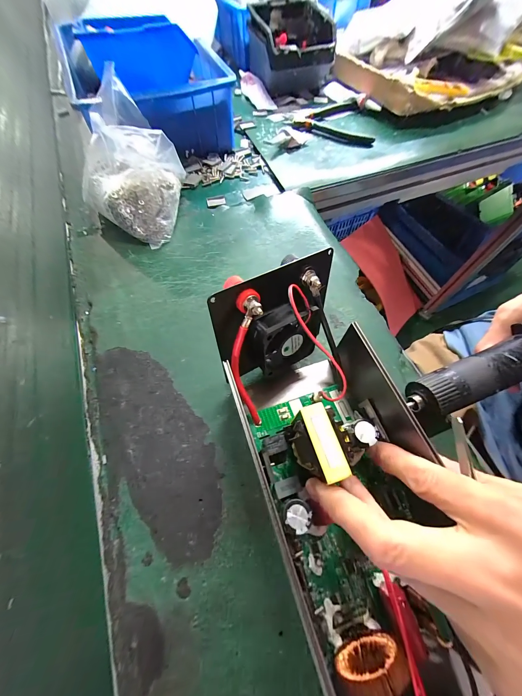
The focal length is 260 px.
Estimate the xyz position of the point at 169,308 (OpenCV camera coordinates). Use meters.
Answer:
(-0.093, -0.041, 0.262)

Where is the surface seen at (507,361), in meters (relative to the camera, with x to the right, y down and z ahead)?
(0.196, 0.011, 0.205)

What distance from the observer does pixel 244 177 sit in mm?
365

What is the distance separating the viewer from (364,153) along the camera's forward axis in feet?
1.280

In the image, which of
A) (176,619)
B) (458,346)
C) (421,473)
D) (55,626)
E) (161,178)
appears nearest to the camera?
(421,473)

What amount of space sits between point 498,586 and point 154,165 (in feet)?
1.300

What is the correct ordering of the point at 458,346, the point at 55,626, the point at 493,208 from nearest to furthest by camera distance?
1. the point at 55,626
2. the point at 458,346
3. the point at 493,208

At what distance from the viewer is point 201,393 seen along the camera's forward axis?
22.2cm

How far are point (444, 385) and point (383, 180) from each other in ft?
1.104

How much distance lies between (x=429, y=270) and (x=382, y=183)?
2.932 ft

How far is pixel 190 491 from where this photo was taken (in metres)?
0.189

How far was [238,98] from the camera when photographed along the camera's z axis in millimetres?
457

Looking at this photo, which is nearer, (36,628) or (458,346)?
(36,628)

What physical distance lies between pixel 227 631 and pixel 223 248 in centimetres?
32.4

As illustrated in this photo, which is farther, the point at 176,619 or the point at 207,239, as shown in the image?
the point at 207,239

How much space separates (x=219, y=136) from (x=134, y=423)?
1.379ft

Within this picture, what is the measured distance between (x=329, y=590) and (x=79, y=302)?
1.045ft

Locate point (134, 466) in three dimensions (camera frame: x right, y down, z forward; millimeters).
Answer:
(-96, 90, 195)

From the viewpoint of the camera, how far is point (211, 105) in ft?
1.099

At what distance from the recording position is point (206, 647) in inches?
5.96

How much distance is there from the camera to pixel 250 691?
0.144 m

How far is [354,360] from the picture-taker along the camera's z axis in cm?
22.6

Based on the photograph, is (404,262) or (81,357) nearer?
(81,357)
